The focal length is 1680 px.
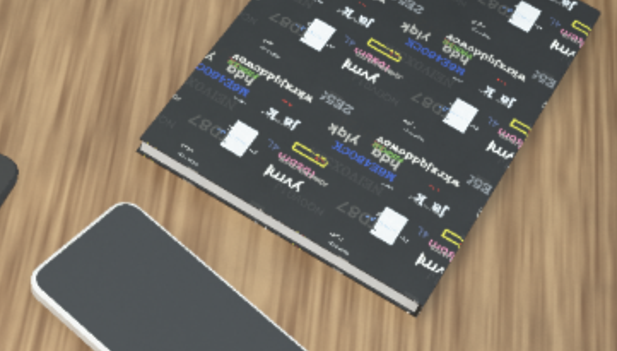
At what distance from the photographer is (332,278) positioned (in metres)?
0.85

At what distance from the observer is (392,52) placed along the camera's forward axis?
93.1 centimetres

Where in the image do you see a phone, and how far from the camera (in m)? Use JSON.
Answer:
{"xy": [192, 345], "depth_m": 0.797}

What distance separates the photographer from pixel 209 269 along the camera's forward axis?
2.704ft

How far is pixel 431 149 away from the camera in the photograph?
89.7cm

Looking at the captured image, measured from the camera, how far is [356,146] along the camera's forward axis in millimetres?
886

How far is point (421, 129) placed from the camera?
90.4cm

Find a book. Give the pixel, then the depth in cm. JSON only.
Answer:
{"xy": [373, 93], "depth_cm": 91.0}

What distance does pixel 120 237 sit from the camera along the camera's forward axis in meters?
0.82
